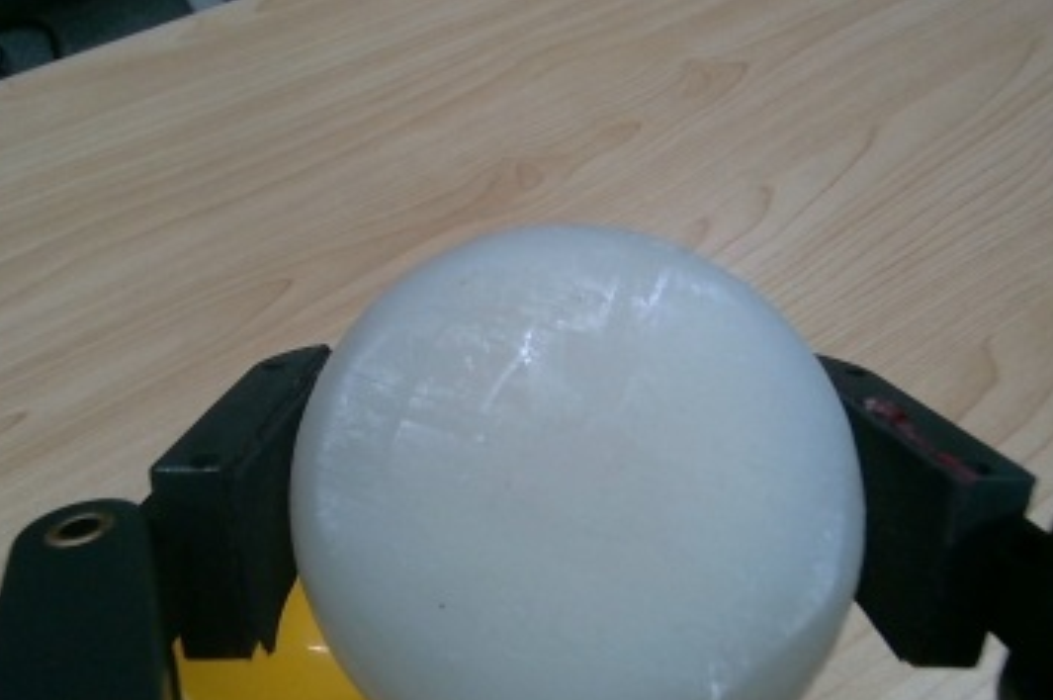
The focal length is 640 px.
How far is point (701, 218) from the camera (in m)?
0.256
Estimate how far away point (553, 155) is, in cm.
27.1
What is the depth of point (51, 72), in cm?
29.5
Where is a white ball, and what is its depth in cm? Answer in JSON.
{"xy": [579, 508], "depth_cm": 6.8}
